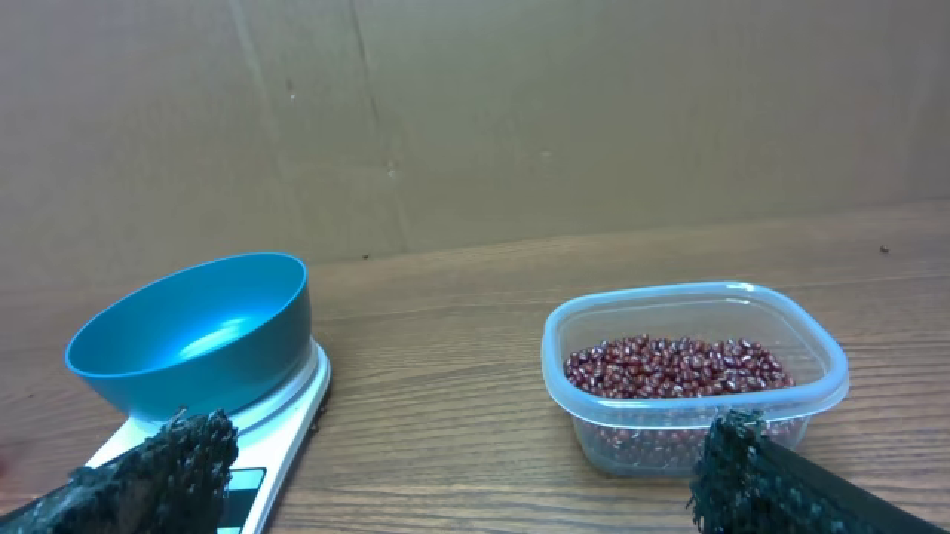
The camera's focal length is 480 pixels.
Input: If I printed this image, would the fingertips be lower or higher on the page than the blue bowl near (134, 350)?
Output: The fingertips are lower in the image.
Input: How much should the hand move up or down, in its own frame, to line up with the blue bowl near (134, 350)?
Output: Move the gripper 15.1 centimeters down.
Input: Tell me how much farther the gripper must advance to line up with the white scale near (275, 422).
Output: 19.5 centimeters along the approach axis.
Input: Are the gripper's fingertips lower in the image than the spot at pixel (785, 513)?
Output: No.
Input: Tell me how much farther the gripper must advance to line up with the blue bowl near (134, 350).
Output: 24.7 centimeters along the approach axis.
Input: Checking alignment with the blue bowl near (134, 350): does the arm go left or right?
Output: Left!
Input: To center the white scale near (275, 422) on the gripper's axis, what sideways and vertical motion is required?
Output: Shift 14.3 centimeters left and 17.6 centimeters down.
